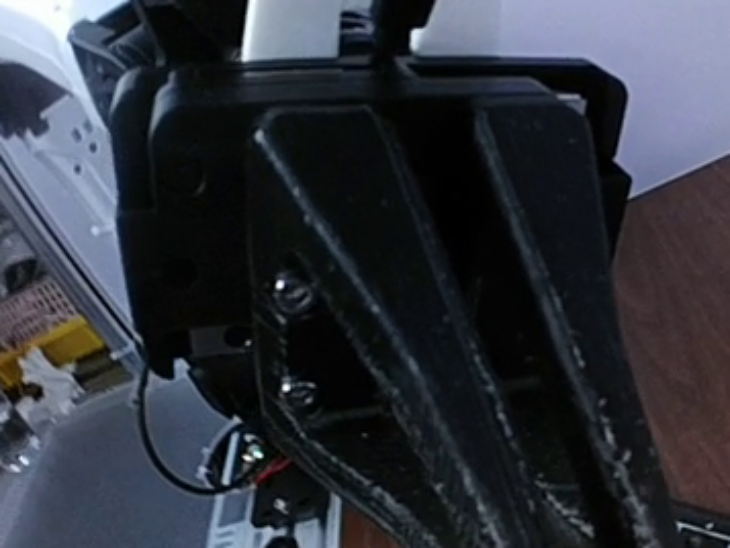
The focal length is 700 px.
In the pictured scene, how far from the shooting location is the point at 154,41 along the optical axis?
215 mm

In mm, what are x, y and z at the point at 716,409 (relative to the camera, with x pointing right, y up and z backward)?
(226, -94, -407)

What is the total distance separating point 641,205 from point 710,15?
0.20m

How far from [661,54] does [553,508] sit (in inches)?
24.83

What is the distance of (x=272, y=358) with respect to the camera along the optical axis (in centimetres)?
11.9

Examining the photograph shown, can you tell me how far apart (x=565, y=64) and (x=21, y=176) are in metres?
0.72

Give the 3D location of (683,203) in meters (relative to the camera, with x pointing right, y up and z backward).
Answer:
(0.293, 0.062, -0.589)

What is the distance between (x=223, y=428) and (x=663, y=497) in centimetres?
64.1

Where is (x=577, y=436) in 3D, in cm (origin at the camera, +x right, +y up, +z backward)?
(2.6, -2.1, -8.2)

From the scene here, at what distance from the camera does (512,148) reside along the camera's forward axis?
0.336 feet

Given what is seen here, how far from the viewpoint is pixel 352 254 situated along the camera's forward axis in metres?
0.09

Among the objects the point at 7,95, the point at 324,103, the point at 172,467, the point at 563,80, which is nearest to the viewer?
the point at 324,103

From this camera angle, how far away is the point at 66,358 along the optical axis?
37.49 inches

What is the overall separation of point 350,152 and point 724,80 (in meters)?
0.66

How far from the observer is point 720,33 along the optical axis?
594mm

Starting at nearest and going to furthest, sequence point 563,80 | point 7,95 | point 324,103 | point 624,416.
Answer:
1. point 624,416
2. point 324,103
3. point 563,80
4. point 7,95

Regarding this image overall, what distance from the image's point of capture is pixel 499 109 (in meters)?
0.11

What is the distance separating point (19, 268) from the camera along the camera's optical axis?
102.1cm

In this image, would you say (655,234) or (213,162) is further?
(655,234)

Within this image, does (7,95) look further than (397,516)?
Yes

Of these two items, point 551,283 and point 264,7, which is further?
point 264,7

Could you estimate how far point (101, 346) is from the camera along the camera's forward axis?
938 mm

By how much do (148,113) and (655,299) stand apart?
0.49m
